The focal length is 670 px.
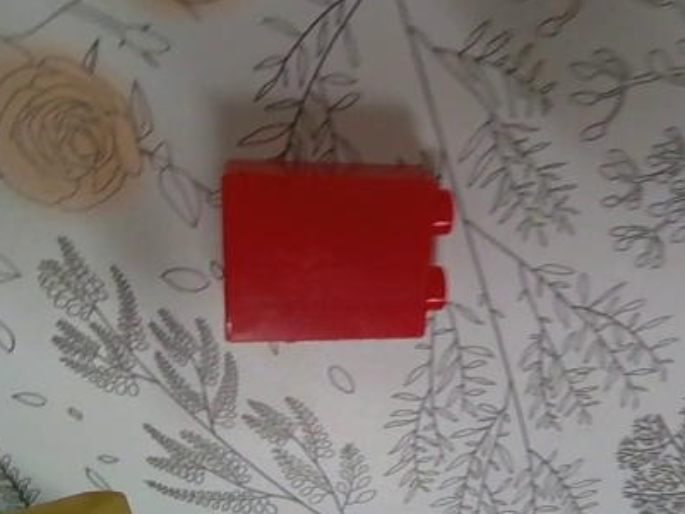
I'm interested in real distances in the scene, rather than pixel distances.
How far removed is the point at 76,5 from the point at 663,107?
0.115m

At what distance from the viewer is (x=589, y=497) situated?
167 mm

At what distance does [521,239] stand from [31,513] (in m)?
0.102

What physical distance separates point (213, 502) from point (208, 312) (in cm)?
4.7

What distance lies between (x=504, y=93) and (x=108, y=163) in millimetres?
77

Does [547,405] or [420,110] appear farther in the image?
[547,405]

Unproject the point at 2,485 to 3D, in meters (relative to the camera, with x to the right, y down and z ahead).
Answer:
(-0.071, 0.048, 0.147)

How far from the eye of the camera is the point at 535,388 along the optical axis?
6.09 inches

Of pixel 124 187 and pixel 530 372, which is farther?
pixel 530 372

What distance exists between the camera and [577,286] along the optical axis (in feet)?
0.484

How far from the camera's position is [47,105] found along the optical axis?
4.92 inches

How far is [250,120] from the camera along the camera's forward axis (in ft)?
0.424

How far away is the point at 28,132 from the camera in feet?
0.414

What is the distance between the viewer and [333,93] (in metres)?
0.129

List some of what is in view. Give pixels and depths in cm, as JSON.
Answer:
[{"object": "red brick", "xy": [331, 252], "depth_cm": 12.6}]

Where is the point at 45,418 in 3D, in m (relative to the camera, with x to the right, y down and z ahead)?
(-0.061, 0.033, 0.144)

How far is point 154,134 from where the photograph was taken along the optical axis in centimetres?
12.8
